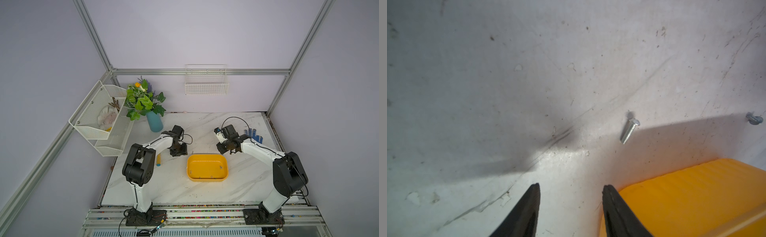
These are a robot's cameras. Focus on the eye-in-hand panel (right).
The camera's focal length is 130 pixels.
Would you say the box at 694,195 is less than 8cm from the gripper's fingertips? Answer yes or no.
No
